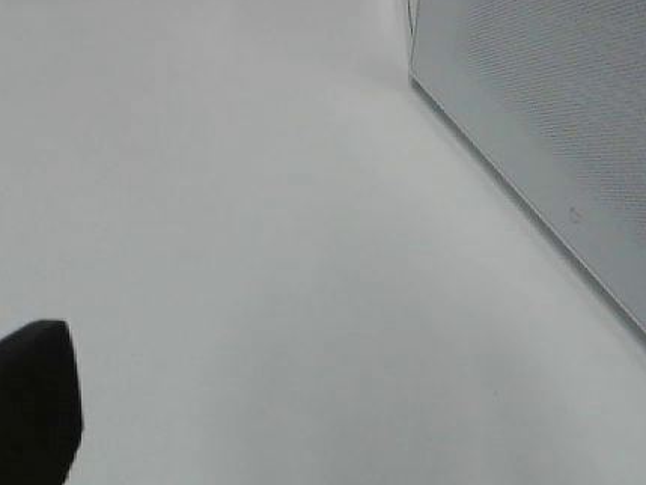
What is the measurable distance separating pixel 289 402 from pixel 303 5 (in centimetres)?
33.5

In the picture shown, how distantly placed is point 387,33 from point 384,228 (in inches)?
7.53

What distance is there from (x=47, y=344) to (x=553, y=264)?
35.1 centimetres

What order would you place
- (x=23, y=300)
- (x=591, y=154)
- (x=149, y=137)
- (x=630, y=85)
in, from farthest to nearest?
(x=149, y=137), (x=23, y=300), (x=591, y=154), (x=630, y=85)

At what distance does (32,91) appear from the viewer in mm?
510

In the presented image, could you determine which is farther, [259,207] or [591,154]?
[259,207]

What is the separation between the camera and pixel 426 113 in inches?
19.65

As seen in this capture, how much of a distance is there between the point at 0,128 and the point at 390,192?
25.0 centimetres

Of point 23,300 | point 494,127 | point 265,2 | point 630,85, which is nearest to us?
point 630,85

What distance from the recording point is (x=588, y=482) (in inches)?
13.54

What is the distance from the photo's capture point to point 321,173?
18.25 inches

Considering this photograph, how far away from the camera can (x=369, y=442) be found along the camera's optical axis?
35.6cm

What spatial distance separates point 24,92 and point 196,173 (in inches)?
5.56

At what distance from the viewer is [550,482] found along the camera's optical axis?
34.4 cm

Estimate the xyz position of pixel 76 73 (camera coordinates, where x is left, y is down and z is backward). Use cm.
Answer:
(17.0, -11.8, -52.3)

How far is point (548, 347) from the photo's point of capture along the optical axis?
38.7cm

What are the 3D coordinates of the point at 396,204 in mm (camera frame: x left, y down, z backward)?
(-45, -23, -448)

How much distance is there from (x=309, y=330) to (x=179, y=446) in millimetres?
83

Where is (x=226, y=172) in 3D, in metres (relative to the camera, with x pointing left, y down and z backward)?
(0.059, -0.044, -0.464)

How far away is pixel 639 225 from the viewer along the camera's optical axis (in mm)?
360

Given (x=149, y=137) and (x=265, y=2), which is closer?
(x=149, y=137)

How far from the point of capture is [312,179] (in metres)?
0.461

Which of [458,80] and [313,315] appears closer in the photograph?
[313,315]
